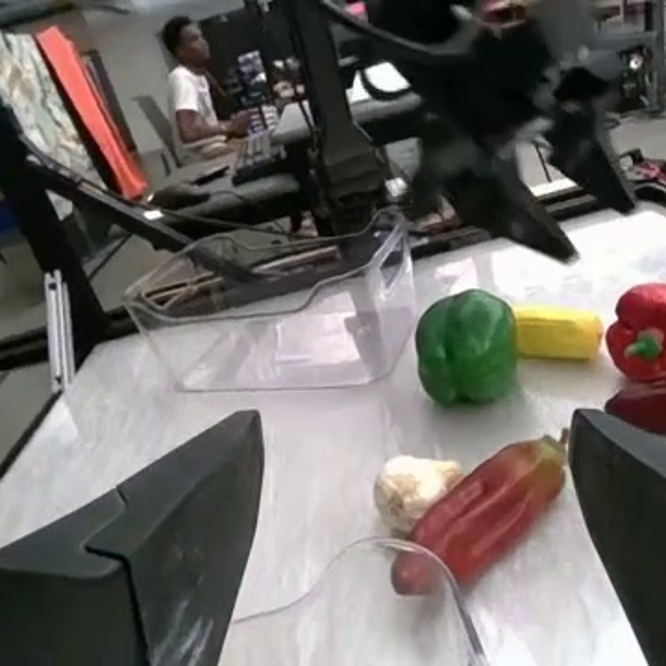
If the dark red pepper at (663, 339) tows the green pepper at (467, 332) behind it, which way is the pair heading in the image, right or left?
Right

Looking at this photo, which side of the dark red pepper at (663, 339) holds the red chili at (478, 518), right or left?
Left

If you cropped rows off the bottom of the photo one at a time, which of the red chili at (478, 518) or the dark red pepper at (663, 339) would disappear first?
The red chili

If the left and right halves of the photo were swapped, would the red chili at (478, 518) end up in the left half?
Yes

